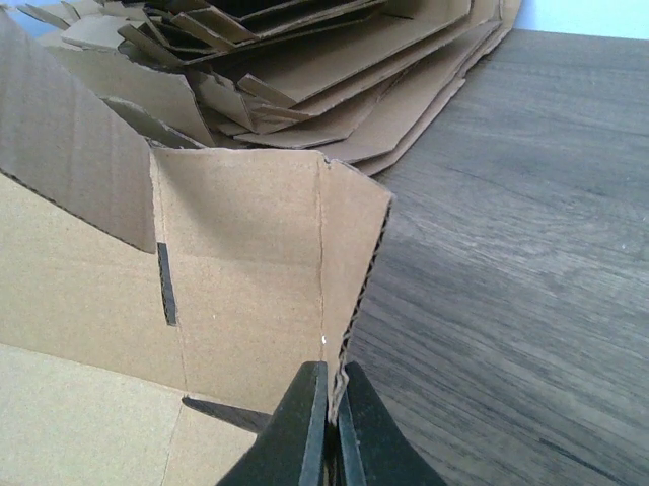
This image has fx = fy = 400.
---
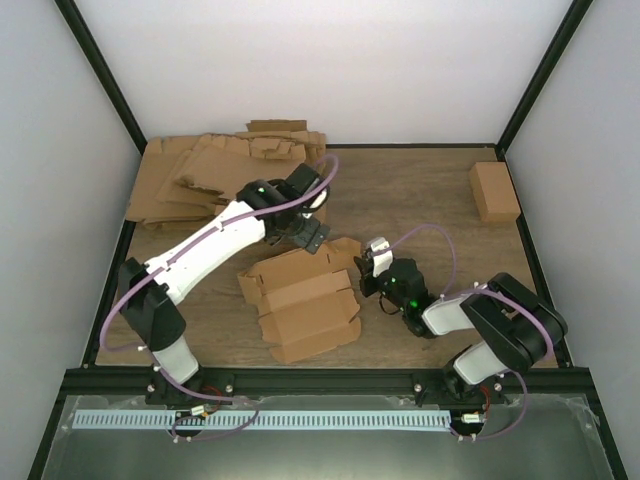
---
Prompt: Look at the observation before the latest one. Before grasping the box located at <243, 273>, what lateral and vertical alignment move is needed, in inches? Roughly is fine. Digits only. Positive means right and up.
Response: (-1, 0)

